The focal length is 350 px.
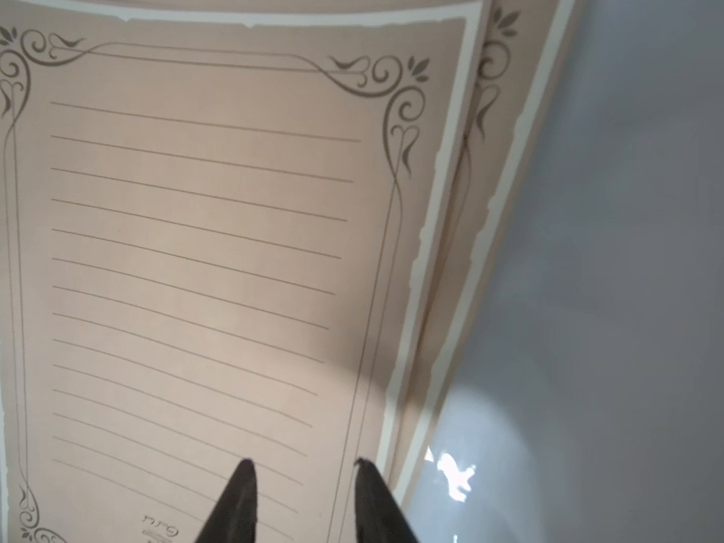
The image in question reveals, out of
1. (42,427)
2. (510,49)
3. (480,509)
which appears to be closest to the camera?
(510,49)

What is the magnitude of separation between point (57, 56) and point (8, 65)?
0.023 meters

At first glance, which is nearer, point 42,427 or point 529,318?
point 529,318

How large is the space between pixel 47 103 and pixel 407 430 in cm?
18.6

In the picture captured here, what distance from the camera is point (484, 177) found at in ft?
0.355

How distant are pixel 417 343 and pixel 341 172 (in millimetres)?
57

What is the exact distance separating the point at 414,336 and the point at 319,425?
4.8 cm

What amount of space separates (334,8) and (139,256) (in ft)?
0.363

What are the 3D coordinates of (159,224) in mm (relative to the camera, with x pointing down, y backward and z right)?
(-18, -129, -81)

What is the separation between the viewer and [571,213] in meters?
0.106

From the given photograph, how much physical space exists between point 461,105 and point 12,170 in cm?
18.3

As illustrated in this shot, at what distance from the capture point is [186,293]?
131mm

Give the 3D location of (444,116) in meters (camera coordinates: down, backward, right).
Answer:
(-0.042, -0.108, 0.023)

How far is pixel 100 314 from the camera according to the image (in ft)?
0.459

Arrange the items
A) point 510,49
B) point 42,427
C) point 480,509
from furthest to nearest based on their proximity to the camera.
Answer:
point 42,427 → point 480,509 → point 510,49

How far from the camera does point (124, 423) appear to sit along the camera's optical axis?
0.147m

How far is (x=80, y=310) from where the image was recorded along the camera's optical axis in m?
0.140

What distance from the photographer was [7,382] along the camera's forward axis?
0.493 feet

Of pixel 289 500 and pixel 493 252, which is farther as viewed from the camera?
pixel 289 500

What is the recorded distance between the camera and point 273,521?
139 millimetres

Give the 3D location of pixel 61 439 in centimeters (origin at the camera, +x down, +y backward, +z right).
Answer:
(7.9, -15.3, -15.0)

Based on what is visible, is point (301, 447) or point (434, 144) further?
point (301, 447)

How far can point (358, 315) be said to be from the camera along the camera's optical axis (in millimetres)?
122
